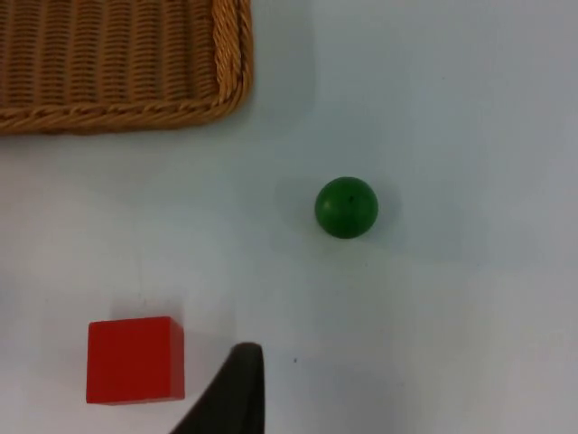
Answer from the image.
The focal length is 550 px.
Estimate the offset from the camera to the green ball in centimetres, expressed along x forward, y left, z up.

37.8, -4.0, 2.0

